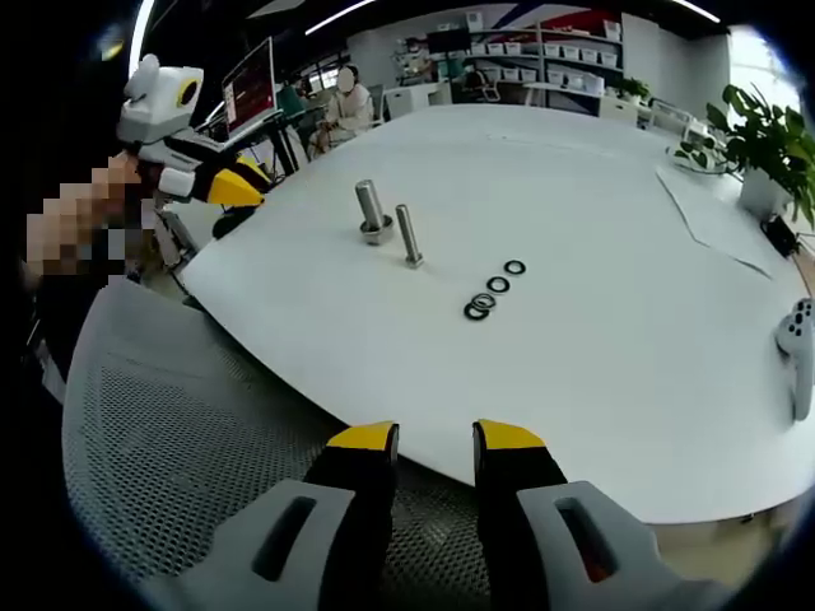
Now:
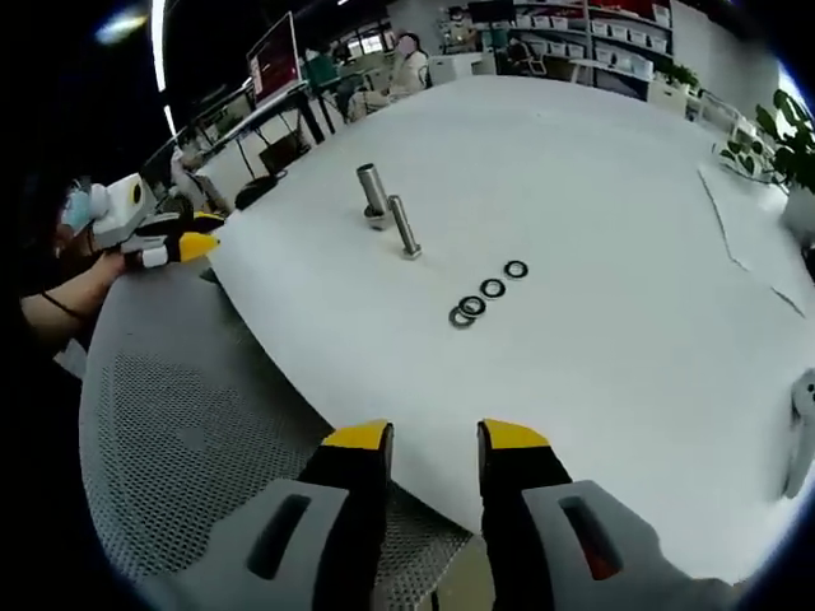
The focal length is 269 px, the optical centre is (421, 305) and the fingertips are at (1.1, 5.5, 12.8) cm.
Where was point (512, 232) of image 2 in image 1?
[505, 237]
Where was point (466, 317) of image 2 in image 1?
[480, 310]
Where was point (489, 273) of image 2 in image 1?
[492, 272]
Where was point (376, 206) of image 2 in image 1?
[372, 222]
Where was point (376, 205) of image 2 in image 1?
[372, 220]
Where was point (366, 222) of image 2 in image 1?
[361, 237]
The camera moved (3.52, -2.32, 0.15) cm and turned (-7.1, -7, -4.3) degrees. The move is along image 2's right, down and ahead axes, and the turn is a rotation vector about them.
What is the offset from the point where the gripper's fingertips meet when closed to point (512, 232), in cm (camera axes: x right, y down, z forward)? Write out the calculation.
Match in image 1: (505, 237)
Lens distortion: small
With the camera's turn undone = (505, 237) rotated by (7.1, 7, 4.3) degrees = (554, 204)
Shift in x = 554 - 512 = 42 px
Pixels from centre = 554 - 421 = 133 px
Depth = (focal length * move right - pixels from centre * move ahead) / shift = (269 * 3.52 - 133 * 0.15) / 42 = (946.88 - 19.95) / 42 = 926.93 / 42 = 22.1 cm
Right of the camera: about 8.0 cm
Down from the camera: about -6.4 cm
Offset = (right, down, depth) - fingertips = (8.0, -6.4, 22.1) - (1.1, 5.5, 12.8) = (6.9, -11.9, 9.3) cm
Between the fingers? no
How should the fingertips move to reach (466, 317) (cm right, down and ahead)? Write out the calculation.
Match in image 1: (480, 310)
Lens distortion: small
With the camera's turn undone = (480, 310) rotated by (7.1, 7, 4.3) degrees = (517, 282)
Shift in x = 517 - 466 = 51 px
Pixels from centre = 517 - 421 = 96 px
Depth = (focal length * move right - pixels from centre * move ahead) / shift = (269 * 3.52 - 96 * 0.15) / 51 = (946.88 - 14.4) / 51 = 932.48 / 51 = 18.3 cm
Right of the camera = (x - centre x) * depth / focal length = (466 - 421) * 18.3 / 269 = 3.1 cm
Down from the camera = (y - centre y) * depth / focal length = (317 - 305) * 18.3 / 269 = 0.8 cm
Offset = (right, down, depth) - fingertips = (3.1, 0.8, 18.3) - (1.1, 5.5, 12.8) = (2.0, -4.7, 5.5) cm
Between the fingers? no
